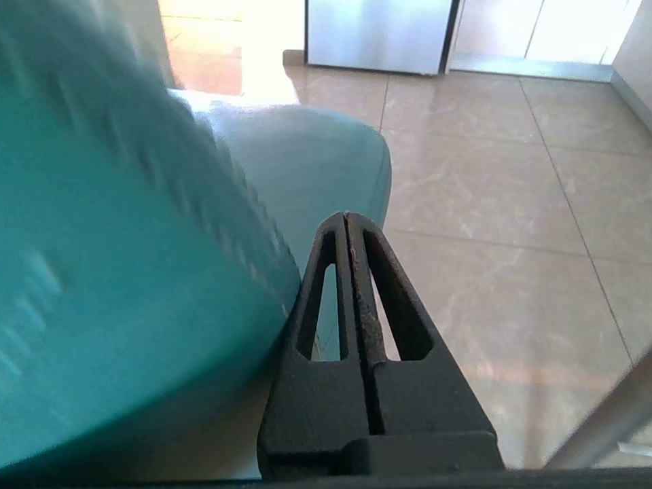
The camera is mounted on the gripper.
Q1. which of the point at column 537, row 387 and the point at column 410, row 437 does the camera see from farther away
A1. point at column 537, row 387

Q2. Find the distance between the point at column 627, row 29 and the point at column 422, row 269. (Unit: cm) Just the number.
A2. 150

Q3. Please report the distance between the lens and the point at column 621, row 144. (Unit: cm) Just the number.
A3. 164

Q4. I want to know how far the point at column 422, row 269 is from the camera. (Unit: cm) Just the number.
A4. 113

Q5. Between the point at column 387, row 73 and the point at column 537, row 387, what's the distance? (Unit: cm) Just the number.
A5. 162

Q6. What is the distance between the camera and the point at column 613, row 64? (Unit: cm) Just the number.
A6. 188

